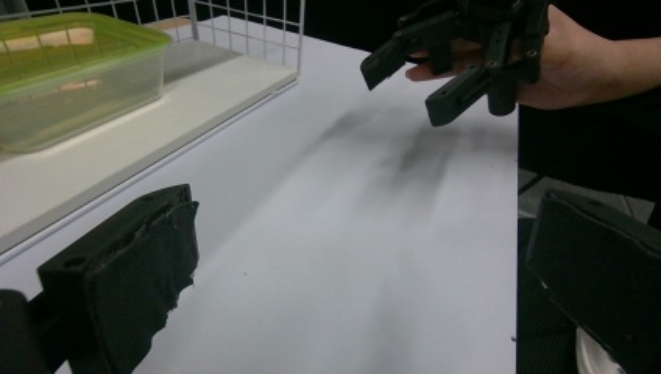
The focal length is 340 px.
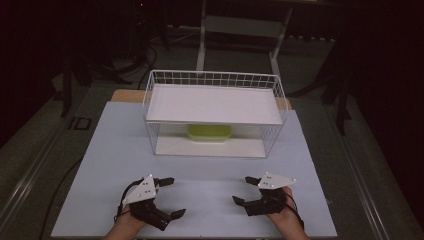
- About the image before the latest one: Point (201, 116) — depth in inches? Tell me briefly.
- Estimated at 11.4 inches.
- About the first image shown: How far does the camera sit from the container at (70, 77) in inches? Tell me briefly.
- Somewhere near 8.4 inches.
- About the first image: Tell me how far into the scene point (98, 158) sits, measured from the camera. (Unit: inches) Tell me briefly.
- Depth: 9.0 inches.
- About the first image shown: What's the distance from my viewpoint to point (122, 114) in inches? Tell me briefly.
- About 10.8 inches from the camera.
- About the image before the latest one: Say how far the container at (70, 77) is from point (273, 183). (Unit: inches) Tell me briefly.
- 5.7 inches or so.
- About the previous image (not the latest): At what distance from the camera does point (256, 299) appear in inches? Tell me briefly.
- 6.9 inches from the camera.
